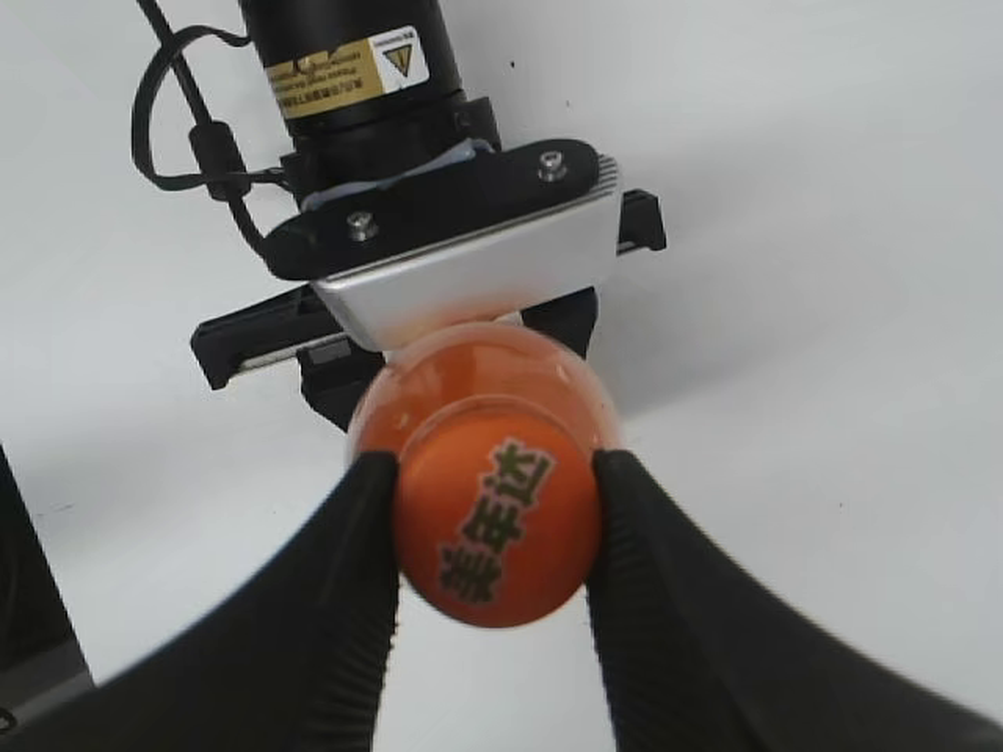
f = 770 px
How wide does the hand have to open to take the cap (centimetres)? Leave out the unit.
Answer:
2.9
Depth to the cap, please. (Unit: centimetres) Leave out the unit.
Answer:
10.4
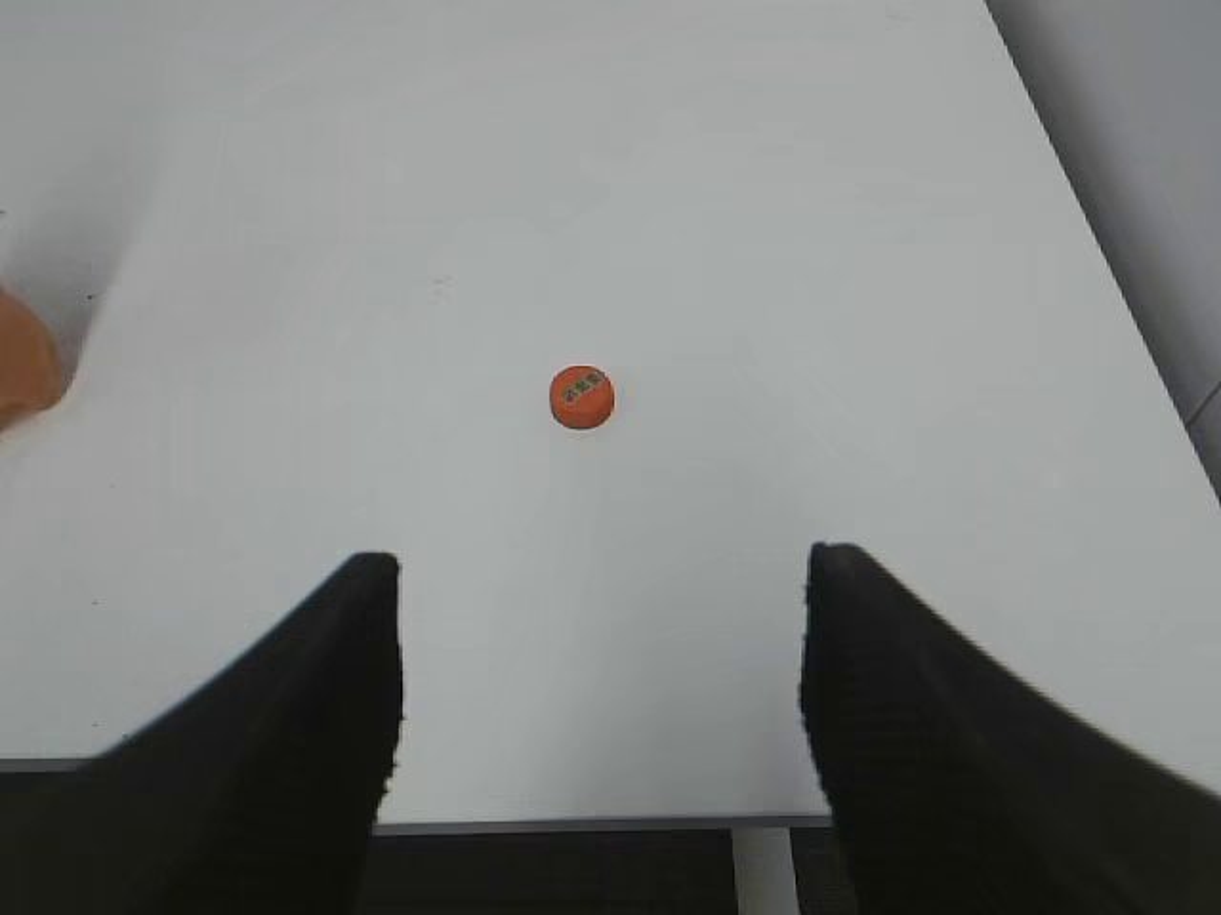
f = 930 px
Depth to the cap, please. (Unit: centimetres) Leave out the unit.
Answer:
40.7
